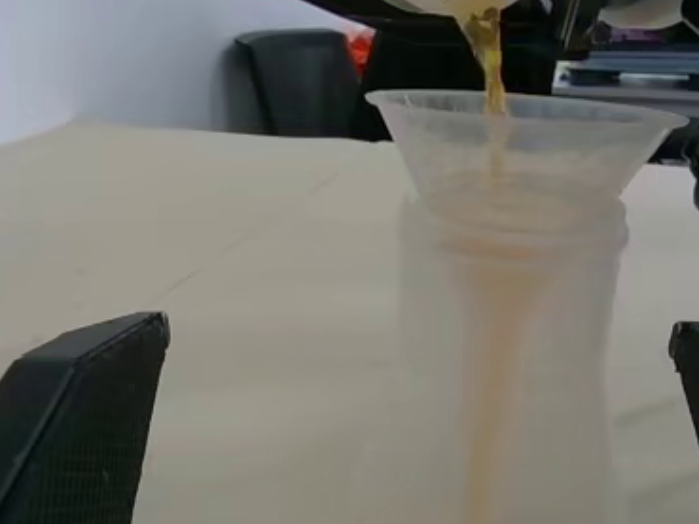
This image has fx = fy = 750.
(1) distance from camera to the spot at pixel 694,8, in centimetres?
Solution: 16.9
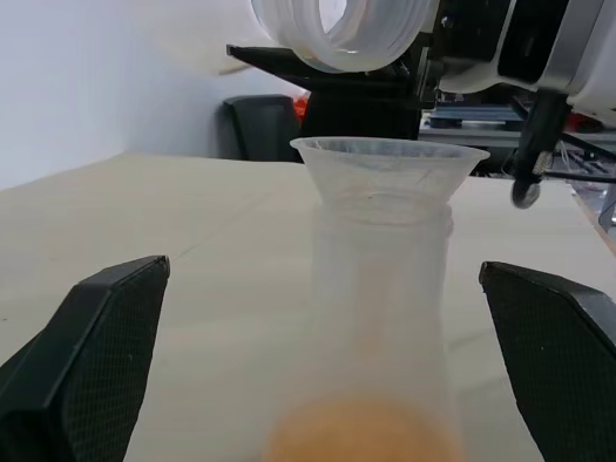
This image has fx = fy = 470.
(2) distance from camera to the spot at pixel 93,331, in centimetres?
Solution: 6.4
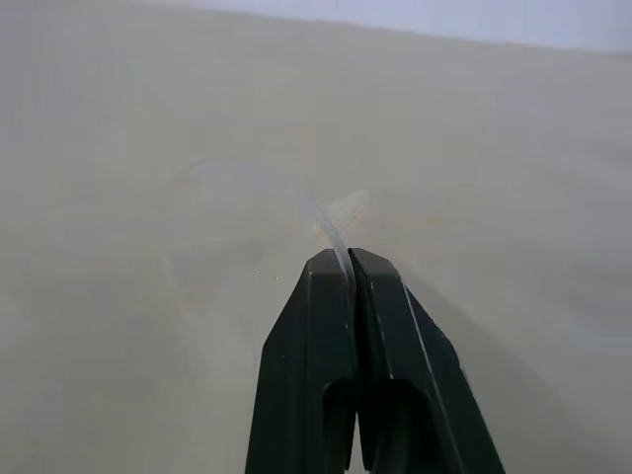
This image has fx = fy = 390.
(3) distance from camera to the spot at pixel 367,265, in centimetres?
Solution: 7.8
